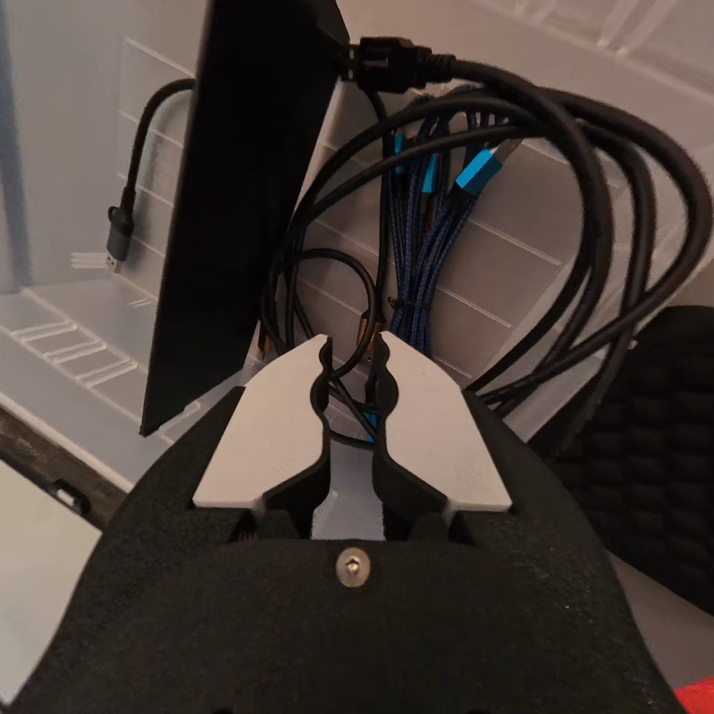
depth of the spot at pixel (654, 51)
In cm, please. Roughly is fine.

11 cm

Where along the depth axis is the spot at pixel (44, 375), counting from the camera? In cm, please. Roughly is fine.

15 cm

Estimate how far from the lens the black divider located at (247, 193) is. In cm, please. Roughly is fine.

12 cm

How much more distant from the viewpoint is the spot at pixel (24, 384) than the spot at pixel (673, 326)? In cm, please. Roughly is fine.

2 cm

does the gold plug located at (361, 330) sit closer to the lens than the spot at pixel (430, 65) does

No

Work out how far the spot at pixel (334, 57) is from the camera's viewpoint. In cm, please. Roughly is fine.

13 cm

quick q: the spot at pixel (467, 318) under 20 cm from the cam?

Yes

